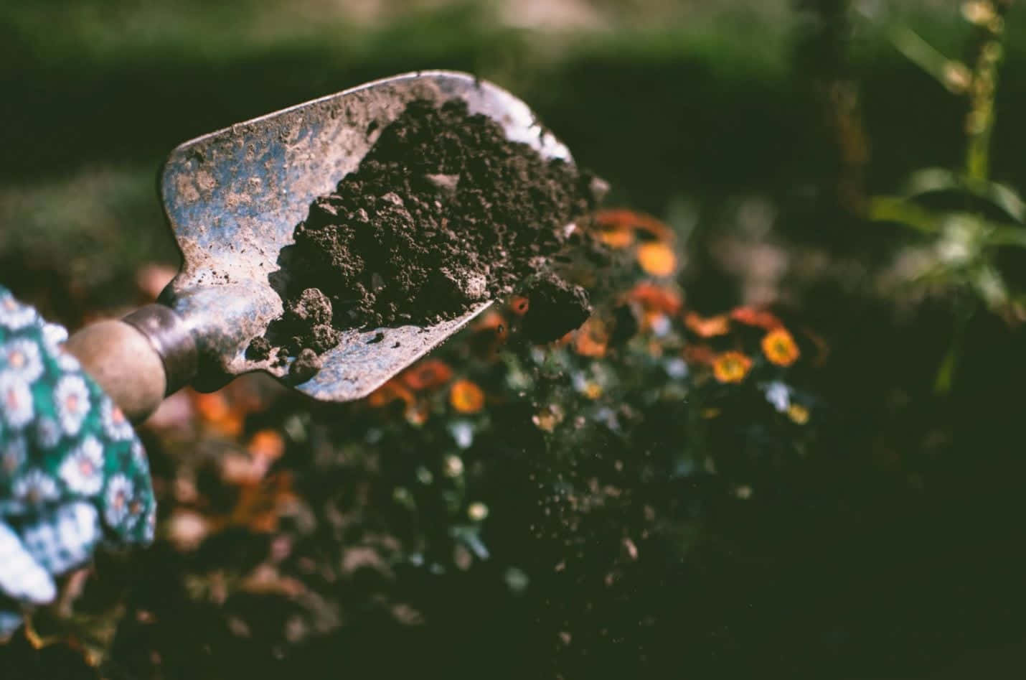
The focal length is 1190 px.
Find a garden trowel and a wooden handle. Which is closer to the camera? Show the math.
Garden trowel: at (250, 235), depth: about 47.3 cm
Wooden handle: at (122, 365), depth: about 38.2 cm
Depths: 38.2 < 47.3
Answer: wooden handle
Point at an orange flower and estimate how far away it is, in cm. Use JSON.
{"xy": [632, 223], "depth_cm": 54.5}
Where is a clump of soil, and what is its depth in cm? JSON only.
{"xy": [432, 233], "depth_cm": 48.5}
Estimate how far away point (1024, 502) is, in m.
0.56
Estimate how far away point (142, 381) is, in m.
0.39
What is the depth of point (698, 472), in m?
0.49
